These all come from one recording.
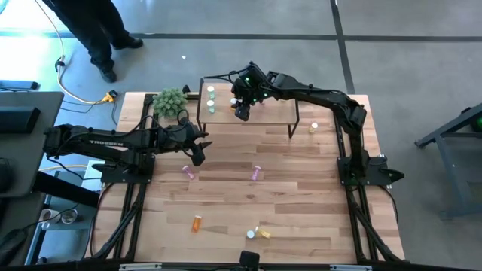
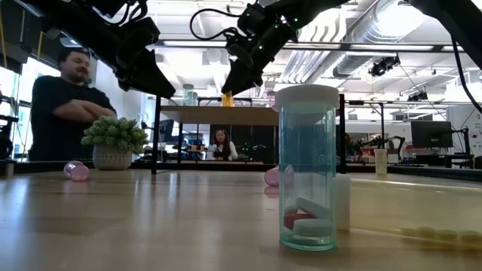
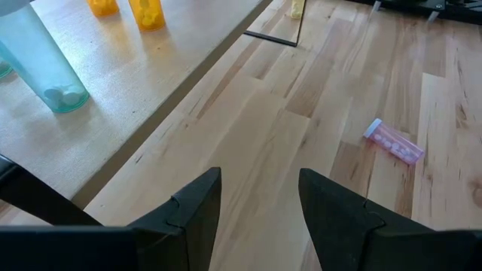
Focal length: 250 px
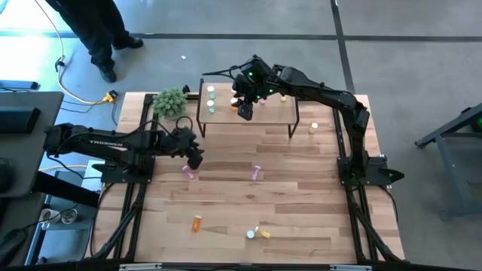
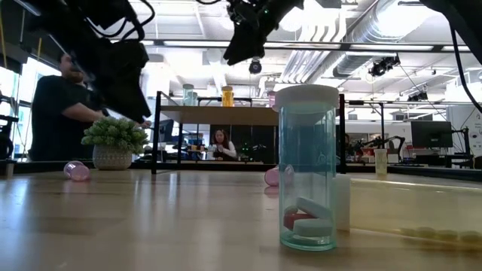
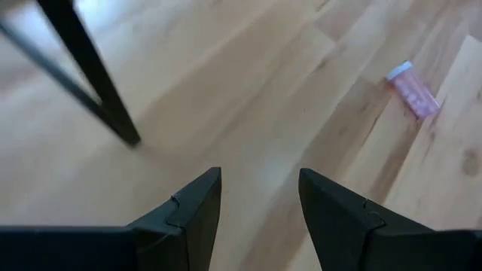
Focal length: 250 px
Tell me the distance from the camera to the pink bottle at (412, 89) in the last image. 27.0 centimeters
